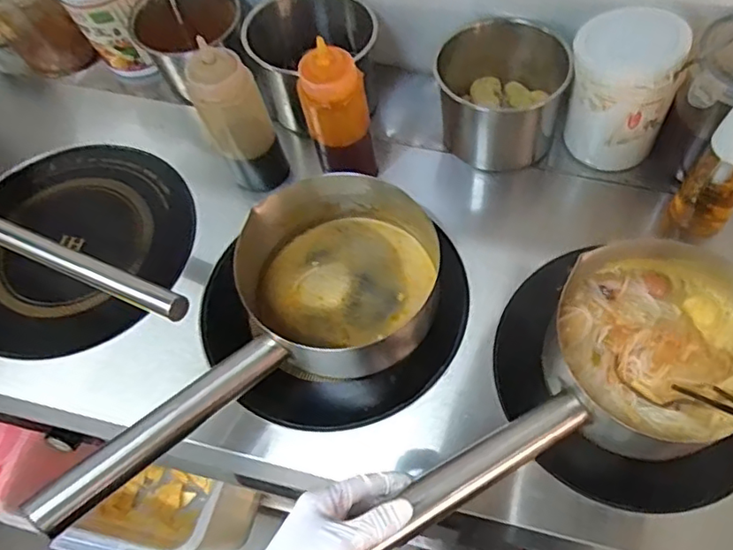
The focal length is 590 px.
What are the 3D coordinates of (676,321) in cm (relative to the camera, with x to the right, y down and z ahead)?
(30.6, 4.6, 54.2)

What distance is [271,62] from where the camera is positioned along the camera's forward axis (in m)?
0.732

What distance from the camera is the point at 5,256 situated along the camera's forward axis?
732 mm

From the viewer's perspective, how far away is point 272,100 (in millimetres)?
768

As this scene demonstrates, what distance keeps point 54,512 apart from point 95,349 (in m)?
0.241

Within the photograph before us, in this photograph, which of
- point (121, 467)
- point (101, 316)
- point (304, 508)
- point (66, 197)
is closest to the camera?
point (304, 508)

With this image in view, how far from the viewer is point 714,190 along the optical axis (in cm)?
58.6

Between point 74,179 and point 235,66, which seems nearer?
point 235,66

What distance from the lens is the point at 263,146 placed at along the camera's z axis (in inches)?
26.56

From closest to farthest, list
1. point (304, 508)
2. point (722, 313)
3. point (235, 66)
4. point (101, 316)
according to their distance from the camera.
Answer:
point (304, 508) < point (722, 313) < point (235, 66) < point (101, 316)

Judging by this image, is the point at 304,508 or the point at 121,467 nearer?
the point at 304,508

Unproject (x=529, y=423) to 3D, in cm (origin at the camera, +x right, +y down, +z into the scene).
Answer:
(14.0, 12.7, 48.1)

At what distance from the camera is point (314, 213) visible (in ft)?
2.179

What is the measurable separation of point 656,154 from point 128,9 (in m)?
0.658

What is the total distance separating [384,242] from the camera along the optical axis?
66.6cm

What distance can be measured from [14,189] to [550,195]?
67.2 centimetres

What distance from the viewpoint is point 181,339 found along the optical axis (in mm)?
645

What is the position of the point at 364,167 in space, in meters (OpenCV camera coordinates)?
(0.001, -0.130, 0.730)

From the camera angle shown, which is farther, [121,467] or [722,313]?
[722,313]

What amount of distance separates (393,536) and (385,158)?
463 mm

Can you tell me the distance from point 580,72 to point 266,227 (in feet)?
1.188

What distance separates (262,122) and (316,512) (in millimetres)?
416

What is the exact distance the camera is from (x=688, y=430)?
1.622 feet
